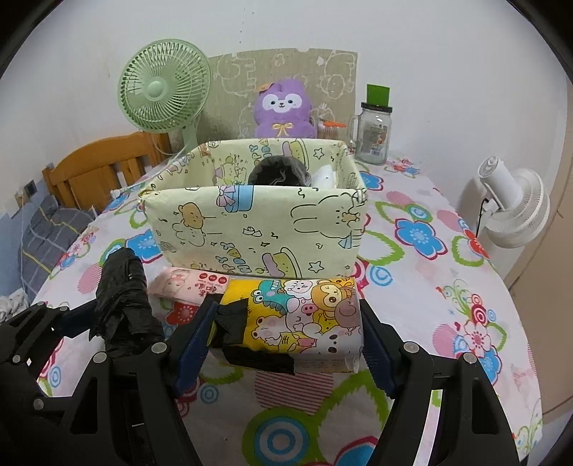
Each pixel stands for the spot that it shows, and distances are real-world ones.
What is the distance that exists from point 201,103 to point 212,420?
496 mm

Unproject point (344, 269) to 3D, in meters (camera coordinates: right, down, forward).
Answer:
(0.053, 0.022, 0.191)

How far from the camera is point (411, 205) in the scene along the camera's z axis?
1.039ft

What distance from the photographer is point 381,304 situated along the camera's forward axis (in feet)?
0.611

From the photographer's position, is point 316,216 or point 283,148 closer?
point 316,216

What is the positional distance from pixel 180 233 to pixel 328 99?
0.524 metres

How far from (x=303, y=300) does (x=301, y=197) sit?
0.239 ft

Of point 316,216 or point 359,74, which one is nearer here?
point 316,216

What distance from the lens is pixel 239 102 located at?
1.658 feet

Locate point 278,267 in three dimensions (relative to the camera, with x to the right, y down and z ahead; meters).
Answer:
(-0.005, 0.020, 0.199)

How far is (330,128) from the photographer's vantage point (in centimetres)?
45.9

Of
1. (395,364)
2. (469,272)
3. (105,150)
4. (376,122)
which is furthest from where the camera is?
(105,150)

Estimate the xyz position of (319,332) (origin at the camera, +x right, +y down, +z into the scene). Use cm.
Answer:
(1.5, 3.8, 9.1)

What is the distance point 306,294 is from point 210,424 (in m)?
0.121

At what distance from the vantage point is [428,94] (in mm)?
411

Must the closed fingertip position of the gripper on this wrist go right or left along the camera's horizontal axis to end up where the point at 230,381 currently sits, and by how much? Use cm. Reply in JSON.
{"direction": "left", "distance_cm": 4.2}

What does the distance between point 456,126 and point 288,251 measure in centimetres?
69.2

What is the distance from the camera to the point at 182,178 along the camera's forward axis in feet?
0.739

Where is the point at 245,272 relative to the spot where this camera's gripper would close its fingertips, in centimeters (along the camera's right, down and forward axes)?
(-3.9, -1.0, 8.0)

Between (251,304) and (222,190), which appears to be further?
(222,190)

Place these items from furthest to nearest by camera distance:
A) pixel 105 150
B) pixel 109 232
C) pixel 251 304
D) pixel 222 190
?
pixel 105 150, pixel 109 232, pixel 222 190, pixel 251 304

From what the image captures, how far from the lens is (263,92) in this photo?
1.448ft

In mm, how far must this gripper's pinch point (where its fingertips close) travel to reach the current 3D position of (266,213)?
69

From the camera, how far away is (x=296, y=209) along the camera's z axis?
15.5 cm

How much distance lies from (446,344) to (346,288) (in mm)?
138

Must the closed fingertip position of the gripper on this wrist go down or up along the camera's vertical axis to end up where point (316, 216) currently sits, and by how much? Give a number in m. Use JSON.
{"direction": "up", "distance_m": 0.058}

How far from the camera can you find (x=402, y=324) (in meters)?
0.168
